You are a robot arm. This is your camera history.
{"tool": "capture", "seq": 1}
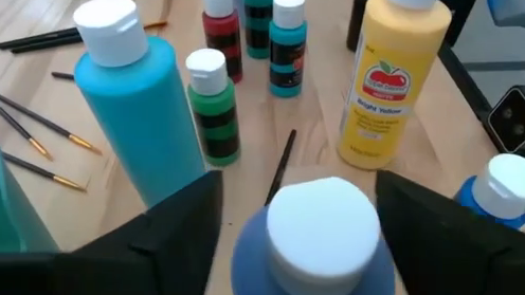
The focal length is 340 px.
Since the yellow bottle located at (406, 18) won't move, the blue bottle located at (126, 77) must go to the right in the image to meet it.
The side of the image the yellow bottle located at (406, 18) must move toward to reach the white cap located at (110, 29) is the left.
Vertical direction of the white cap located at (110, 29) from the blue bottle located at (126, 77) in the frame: up
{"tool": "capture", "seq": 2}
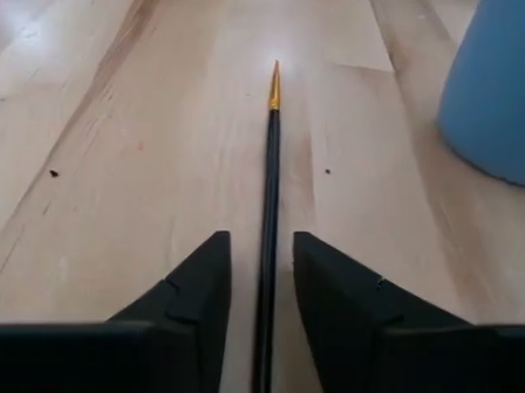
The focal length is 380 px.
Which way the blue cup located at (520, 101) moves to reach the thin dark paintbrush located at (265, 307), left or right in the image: left.
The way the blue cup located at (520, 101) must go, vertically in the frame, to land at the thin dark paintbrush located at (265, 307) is down.
